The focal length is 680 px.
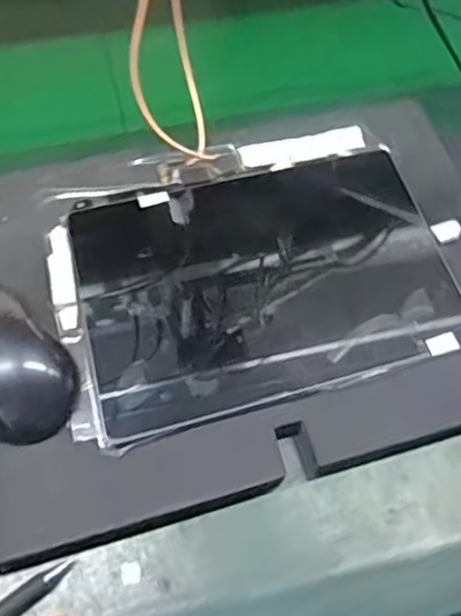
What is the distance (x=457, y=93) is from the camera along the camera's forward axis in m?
0.563

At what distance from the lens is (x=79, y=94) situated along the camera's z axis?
25.54 inches

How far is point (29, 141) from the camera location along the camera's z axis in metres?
0.653

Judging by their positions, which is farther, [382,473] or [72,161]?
[72,161]

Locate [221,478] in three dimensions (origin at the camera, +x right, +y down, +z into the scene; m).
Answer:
(-0.005, 0.100, 0.436)

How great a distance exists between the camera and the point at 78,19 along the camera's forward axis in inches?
32.61

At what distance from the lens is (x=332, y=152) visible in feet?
1.753

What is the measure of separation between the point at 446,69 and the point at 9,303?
15.61 inches

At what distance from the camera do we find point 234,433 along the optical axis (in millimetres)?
442

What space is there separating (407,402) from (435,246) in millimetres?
117

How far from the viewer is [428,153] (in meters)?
0.539

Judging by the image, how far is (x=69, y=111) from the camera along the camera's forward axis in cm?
65.3

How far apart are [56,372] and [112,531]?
0.318 feet

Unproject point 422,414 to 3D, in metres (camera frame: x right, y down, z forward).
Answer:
(0.123, 0.066, 0.452)

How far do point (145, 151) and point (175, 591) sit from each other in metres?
0.304

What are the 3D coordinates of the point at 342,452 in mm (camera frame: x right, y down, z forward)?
(70, 87, 445)

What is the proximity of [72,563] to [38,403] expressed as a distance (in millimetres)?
94

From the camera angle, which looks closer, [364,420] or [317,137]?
[364,420]

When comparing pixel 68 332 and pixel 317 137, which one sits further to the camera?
pixel 317 137

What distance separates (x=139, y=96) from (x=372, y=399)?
0.910 ft

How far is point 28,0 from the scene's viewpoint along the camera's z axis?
0.796 meters
